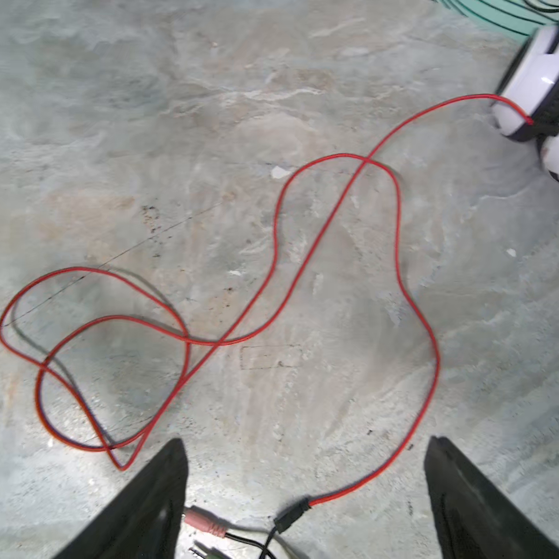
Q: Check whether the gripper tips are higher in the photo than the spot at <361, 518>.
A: Yes.
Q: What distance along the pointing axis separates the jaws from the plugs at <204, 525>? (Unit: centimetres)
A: Around 7 cm.
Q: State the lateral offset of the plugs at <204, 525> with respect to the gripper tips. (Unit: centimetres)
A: 8 cm to the left.
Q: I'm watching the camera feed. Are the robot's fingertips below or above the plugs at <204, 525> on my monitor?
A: Above.
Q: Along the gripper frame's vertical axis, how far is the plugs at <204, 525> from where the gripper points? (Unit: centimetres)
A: 18 cm down.
